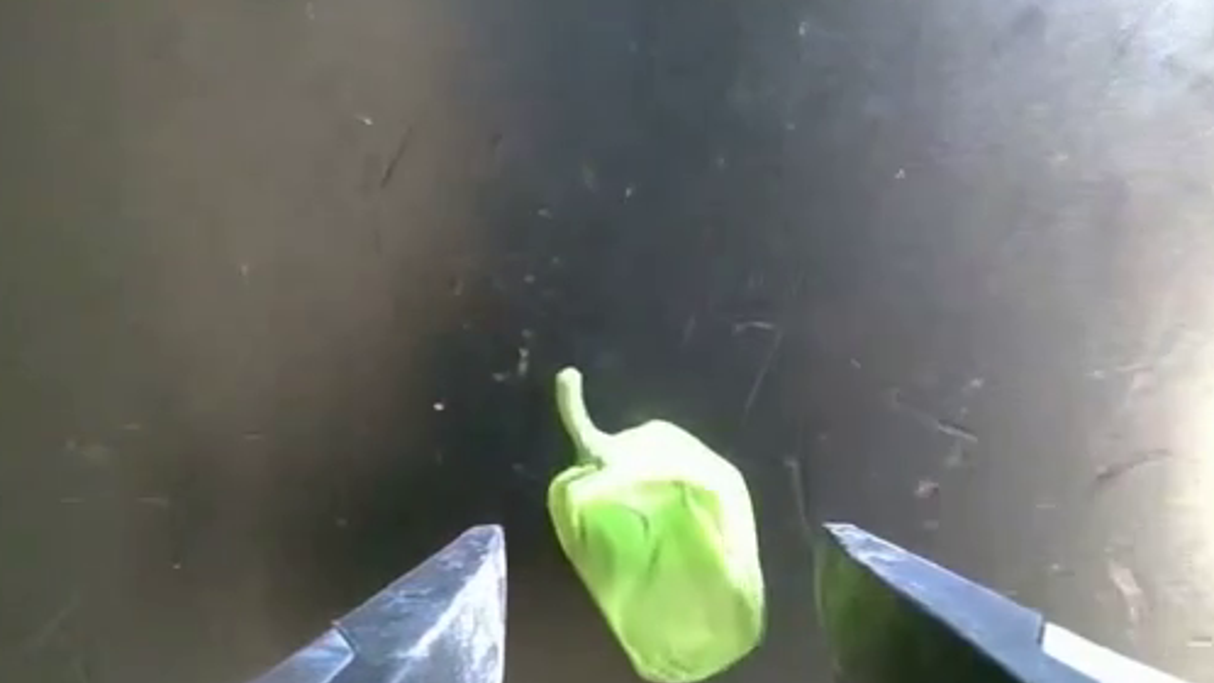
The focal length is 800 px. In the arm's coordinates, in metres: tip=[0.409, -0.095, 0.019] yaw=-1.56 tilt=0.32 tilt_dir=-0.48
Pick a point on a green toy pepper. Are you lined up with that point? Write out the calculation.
Green toy pepper: at (649, 498)
Where the gripper would land: (674, 555)
Error right in the image ~ -0.004 m
Error up in the image ~ 0.008 m
Image right, in the arm's axes = (cos(yaw), sin(yaw)) = (cos(-1.56), sin(-1.56)) = (0.011, -1.000)
Image up, in the arm's axes = (-sin(yaw), cos(yaw)) = (1.000, 0.011)
Move = error right * image right + error up * image up = -0.004 * (0.011, -1.000) + 0.008 * (1.000, 0.011) = (0.008, 0.004) m
New position = tip + move = (0.409, -0.095) + (0.008, 0.004) = (0.417, -0.091) m
Distance to move = sqrt(0.008**2 + 0.004**2) = 0.009 m
Lined up (within 0.02 m)? 0.009 < 0.02, so yes
